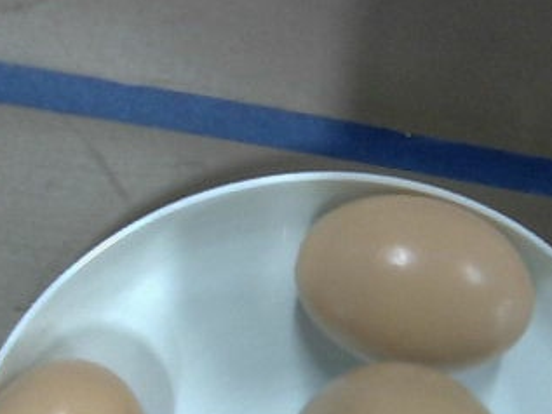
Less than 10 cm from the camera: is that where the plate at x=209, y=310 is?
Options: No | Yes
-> No
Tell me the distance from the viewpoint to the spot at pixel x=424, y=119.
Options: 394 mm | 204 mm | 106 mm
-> 204 mm
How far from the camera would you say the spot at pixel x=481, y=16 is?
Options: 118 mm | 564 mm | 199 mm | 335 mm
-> 199 mm
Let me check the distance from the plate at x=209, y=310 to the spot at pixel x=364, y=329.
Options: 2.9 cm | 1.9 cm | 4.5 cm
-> 4.5 cm
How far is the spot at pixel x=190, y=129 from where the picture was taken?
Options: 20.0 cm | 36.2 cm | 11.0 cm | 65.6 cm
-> 20.0 cm
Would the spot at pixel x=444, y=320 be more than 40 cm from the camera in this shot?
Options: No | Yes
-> No
